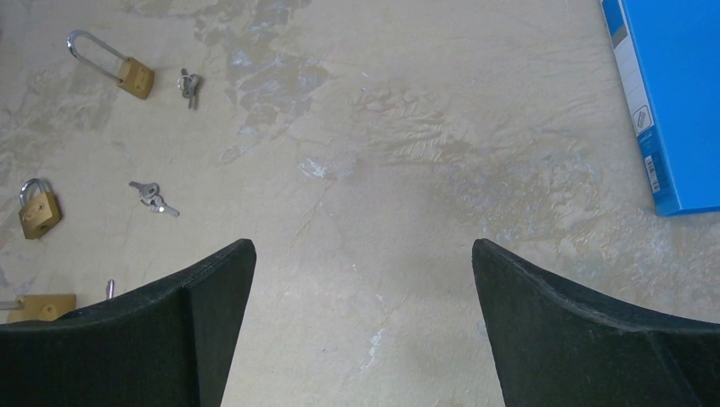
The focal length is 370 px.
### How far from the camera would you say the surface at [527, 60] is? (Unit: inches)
10.0in.

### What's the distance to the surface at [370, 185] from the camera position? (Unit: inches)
10.5in.

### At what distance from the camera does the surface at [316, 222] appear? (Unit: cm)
27.3cm.

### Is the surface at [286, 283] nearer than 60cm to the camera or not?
Yep.

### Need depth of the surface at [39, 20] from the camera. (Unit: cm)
42.7cm.

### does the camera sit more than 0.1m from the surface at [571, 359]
Nope.

